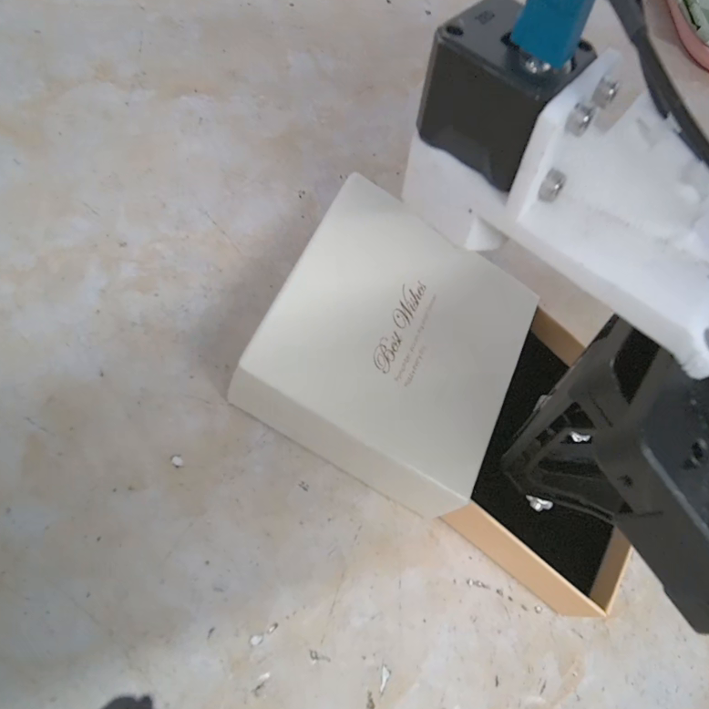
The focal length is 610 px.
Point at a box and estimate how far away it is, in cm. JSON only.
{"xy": [404, 356], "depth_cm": 21.9}
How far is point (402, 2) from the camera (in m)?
0.334
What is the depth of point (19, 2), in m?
0.248
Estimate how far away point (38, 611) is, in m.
0.186
